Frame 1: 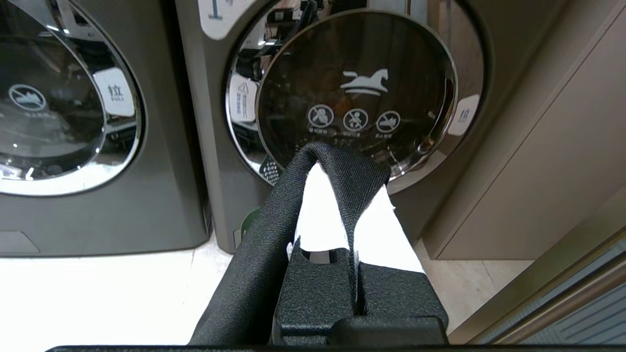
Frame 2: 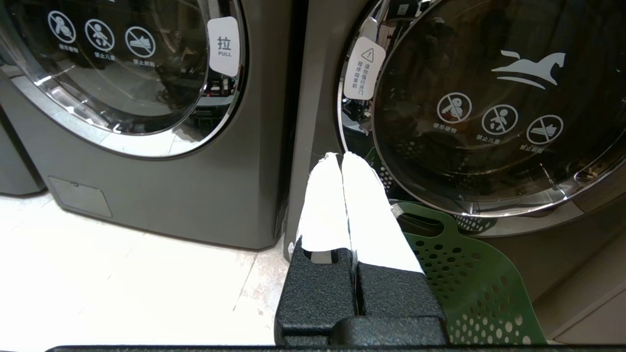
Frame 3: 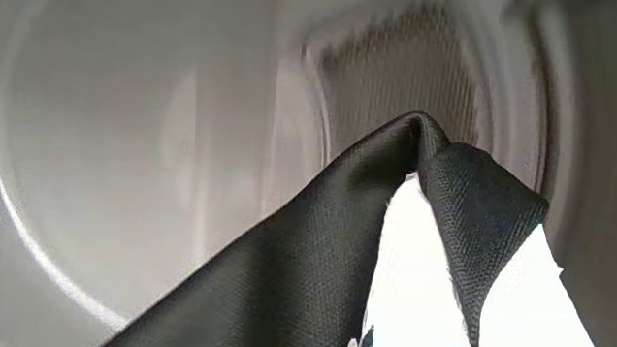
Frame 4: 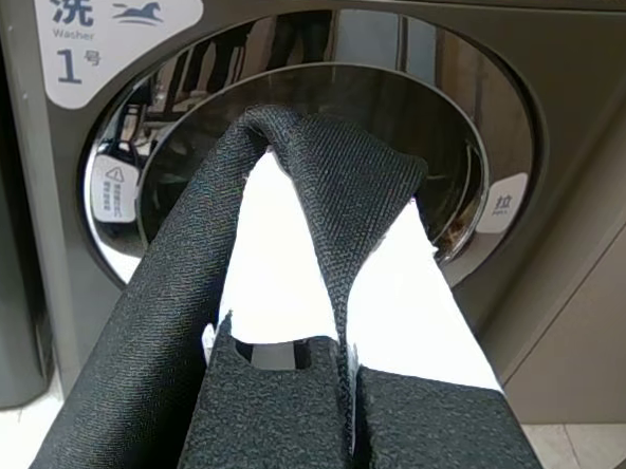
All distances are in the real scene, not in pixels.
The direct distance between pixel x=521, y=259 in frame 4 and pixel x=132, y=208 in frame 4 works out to 55 centimetres.
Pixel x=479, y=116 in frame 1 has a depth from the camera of 70 centimetres.
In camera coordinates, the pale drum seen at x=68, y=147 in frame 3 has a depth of 62 centimetres.
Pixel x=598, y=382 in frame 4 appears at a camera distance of 126 centimetres.
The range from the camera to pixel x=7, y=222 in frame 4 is 86 centimetres.
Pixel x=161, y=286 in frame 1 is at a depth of 93 centimetres.
